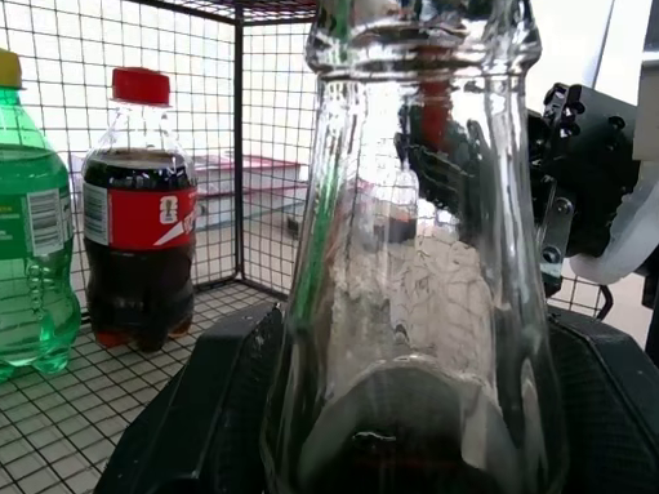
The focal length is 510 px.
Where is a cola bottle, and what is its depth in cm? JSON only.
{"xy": [138, 172], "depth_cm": 28.6}
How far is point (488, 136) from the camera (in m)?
0.071
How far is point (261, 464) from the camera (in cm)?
7.1
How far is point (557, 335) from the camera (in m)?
0.078
